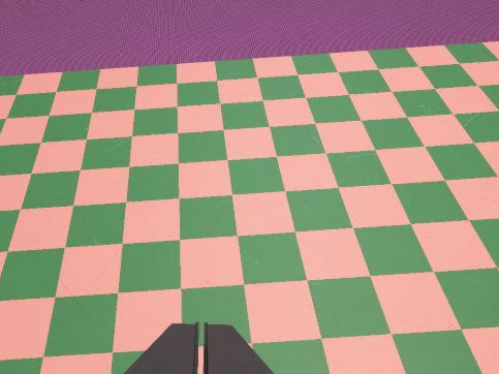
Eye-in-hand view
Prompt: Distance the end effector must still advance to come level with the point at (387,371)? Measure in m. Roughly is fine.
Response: 0.14 m

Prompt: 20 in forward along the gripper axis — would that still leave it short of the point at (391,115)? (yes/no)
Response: No

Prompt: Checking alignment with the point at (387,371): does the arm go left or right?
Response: Right

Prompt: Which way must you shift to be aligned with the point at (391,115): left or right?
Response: Right

